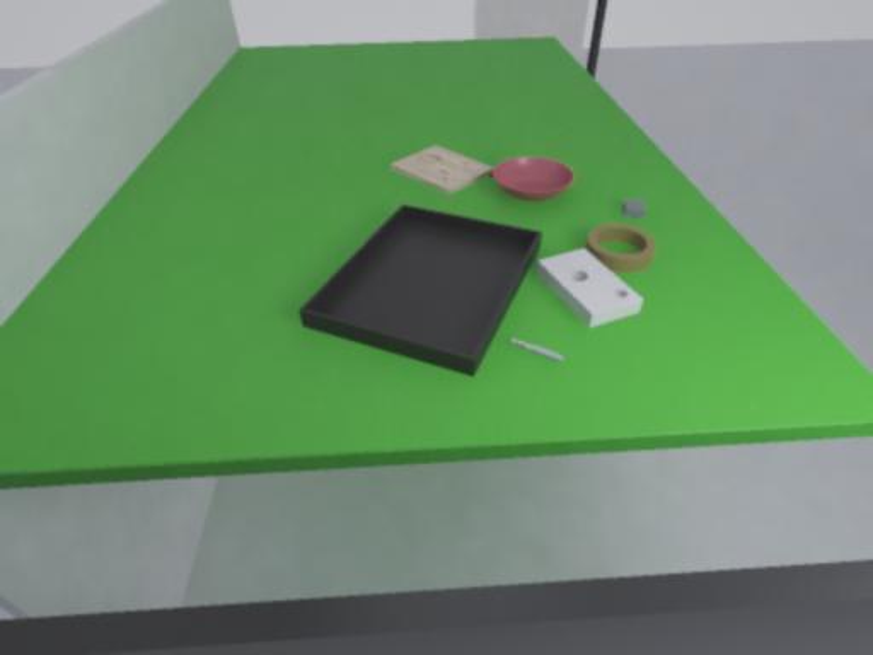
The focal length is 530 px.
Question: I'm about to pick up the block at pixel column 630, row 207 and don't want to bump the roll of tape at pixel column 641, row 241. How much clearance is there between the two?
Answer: 0.068 metres

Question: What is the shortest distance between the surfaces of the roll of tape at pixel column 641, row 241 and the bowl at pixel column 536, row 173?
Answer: 0.114 metres

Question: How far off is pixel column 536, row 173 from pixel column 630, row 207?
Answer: 0.205 metres

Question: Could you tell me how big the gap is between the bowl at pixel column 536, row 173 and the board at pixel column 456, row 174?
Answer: 0.041 metres

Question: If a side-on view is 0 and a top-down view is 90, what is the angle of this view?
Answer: 41 degrees

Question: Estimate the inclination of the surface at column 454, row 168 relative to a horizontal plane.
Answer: 1 degree

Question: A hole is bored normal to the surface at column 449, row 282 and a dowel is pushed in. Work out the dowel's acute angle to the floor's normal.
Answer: 0 degrees

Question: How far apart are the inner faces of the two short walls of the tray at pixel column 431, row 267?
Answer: 0.301 metres

